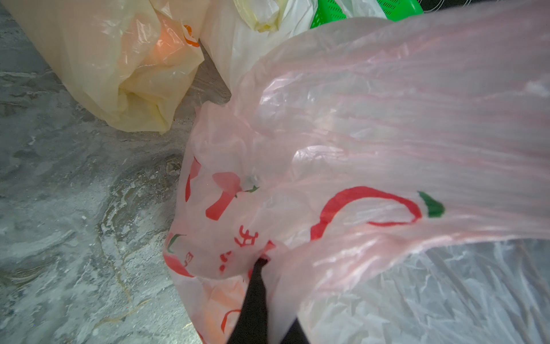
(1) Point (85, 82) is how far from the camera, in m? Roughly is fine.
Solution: 0.14 meters
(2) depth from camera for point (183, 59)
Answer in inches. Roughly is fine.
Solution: 8 inches
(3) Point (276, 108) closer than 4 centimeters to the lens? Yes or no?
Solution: no
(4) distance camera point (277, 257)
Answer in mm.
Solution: 68 millimeters
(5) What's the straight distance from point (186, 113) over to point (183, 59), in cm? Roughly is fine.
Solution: 6 centimeters
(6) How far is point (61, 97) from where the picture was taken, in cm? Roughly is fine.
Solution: 20 centimeters
